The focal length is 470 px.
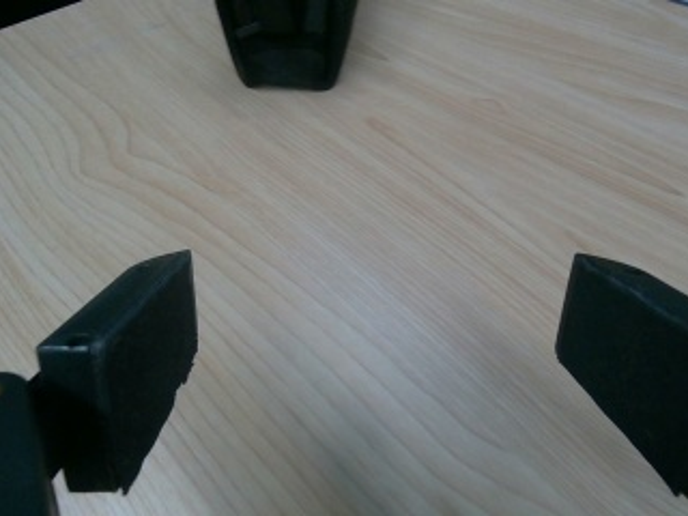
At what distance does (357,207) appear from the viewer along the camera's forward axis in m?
0.214

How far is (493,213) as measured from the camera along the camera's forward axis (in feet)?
0.692

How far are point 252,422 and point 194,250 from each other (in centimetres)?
8.1

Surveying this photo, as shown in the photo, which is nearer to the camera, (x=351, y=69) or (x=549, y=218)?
(x=549, y=218)

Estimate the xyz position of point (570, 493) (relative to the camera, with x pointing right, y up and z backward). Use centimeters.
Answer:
(6.7, -7.0, -14.0)

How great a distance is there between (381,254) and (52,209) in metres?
0.156

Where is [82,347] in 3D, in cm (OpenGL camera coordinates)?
(-3.5, -1.2, -6.0)

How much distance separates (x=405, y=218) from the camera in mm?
210

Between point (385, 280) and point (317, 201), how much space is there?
0.054 meters

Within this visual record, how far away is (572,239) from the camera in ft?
0.660

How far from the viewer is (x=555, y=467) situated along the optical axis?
144 millimetres

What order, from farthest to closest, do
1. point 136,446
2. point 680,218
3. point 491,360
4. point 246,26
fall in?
point 246,26, point 680,218, point 491,360, point 136,446

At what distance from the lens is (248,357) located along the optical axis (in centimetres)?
16.7

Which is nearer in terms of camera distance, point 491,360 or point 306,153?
point 491,360

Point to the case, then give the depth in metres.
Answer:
(289, 37), 0.251 metres

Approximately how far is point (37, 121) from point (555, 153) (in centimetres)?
28.3

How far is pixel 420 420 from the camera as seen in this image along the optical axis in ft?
0.504

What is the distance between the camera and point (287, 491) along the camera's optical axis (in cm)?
14.0
